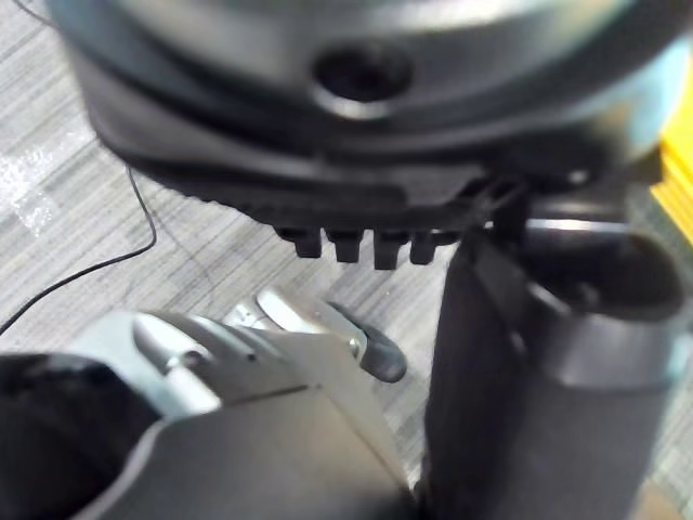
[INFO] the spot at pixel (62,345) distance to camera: 0.591m.
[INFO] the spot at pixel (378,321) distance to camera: 0.650m.
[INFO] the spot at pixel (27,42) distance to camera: 0.541m.
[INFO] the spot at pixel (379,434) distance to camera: 0.120m.
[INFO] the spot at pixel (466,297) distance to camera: 0.061m.
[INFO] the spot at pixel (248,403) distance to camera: 0.110m.
